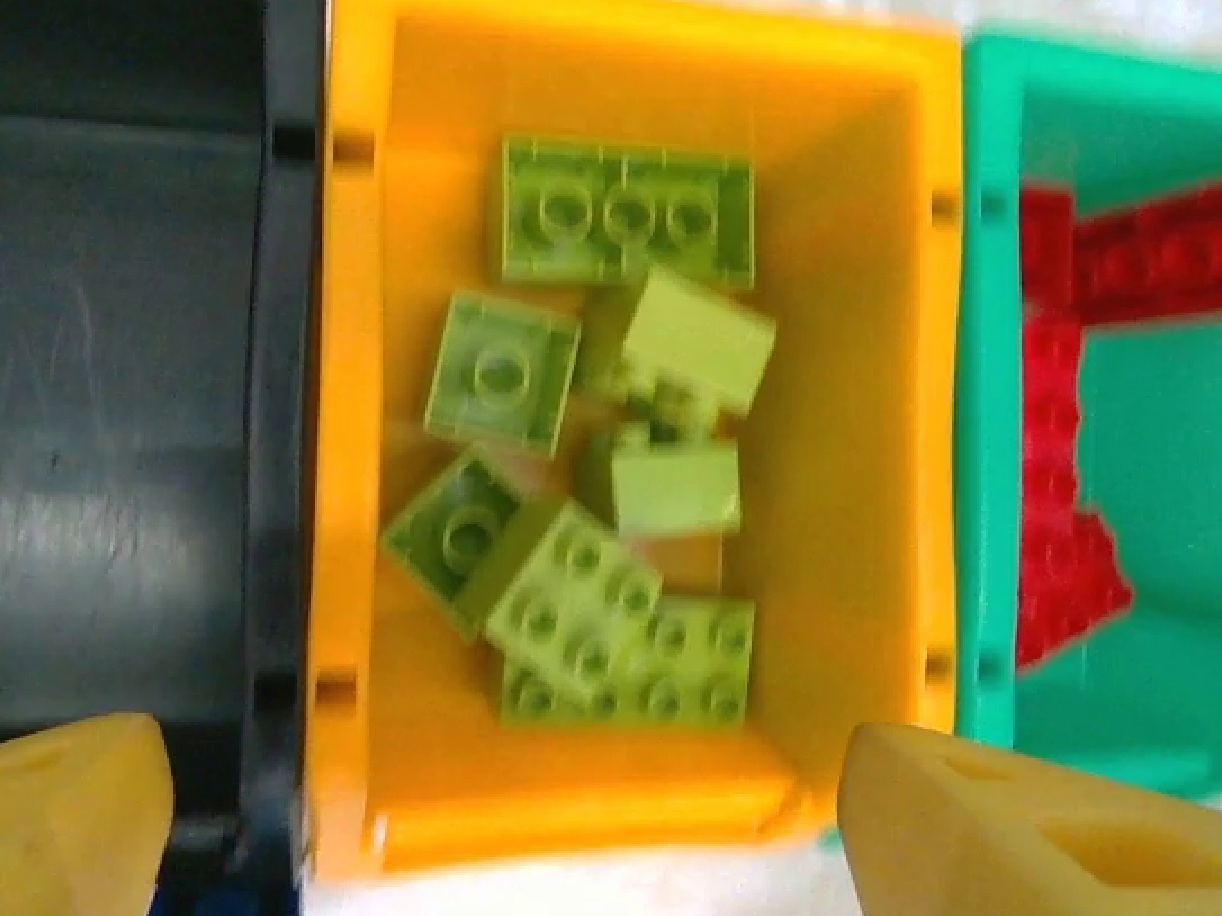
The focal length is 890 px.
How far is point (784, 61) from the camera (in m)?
0.162
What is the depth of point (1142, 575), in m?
0.249
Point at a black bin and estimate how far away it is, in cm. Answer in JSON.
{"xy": [55, 113], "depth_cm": 20.0}
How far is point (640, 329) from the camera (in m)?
0.185
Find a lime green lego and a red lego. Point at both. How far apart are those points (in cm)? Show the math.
Lime green lego: pixel (586, 214), depth: about 20.9 cm
Red lego: pixel (1155, 259), depth: about 22.0 cm
Gap in the image plane: about 14.5 cm
Depth gap = 22.0 - 20.9 = 1.1 cm
Distance = sqrt(gap in the image plane^2 + depth gap^2) = sqrt(14.5^2 + 1.1^2) = 14.5 cm
